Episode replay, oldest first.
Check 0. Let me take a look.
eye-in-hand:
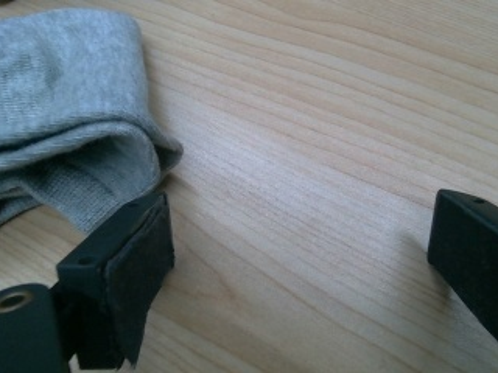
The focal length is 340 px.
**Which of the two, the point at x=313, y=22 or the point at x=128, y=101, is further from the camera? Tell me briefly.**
The point at x=313, y=22, it's more distant.

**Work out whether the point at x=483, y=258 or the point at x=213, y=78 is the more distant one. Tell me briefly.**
The point at x=213, y=78 is the farther one.

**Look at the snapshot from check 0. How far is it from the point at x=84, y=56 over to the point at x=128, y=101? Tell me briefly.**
Roughly 34 mm in a straight line.

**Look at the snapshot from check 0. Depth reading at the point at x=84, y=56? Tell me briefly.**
Somewhere near 113 mm.

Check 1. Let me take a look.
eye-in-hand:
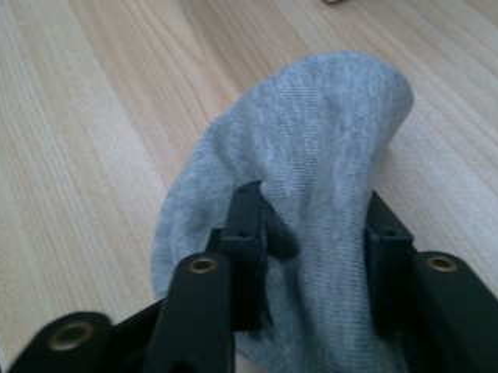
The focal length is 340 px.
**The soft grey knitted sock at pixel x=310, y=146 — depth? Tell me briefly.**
85 mm, roughly.

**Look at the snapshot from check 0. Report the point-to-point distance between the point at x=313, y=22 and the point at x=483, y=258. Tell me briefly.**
My estimate is 129 mm.

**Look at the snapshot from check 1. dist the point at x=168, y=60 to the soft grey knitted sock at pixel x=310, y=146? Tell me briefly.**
The distance is about 90 mm.

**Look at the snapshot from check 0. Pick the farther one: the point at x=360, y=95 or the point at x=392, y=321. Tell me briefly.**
I think the point at x=360, y=95.

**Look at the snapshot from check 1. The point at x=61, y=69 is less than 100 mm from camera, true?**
no

